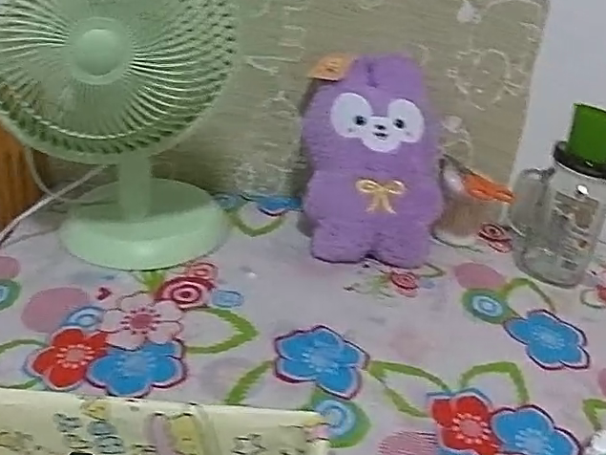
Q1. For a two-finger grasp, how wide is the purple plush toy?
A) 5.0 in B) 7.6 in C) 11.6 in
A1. A

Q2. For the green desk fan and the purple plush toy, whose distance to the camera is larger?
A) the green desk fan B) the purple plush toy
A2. B

